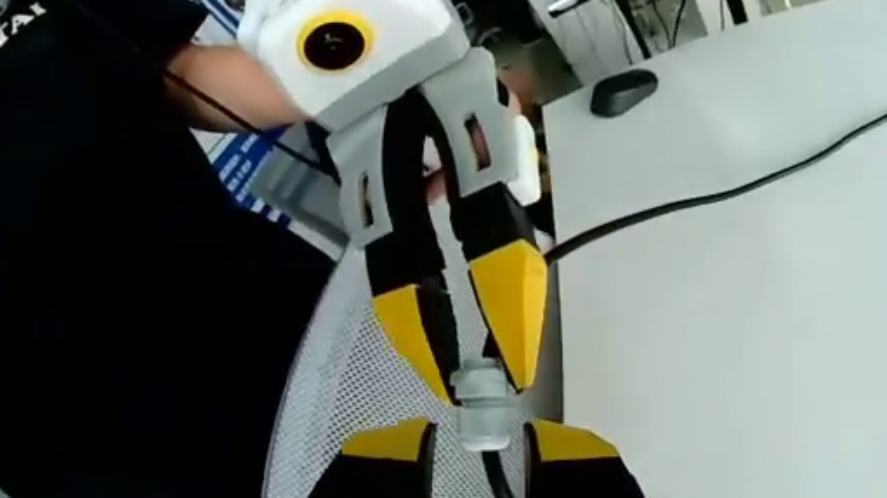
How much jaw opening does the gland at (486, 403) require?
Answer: 2.0 cm, roughly.
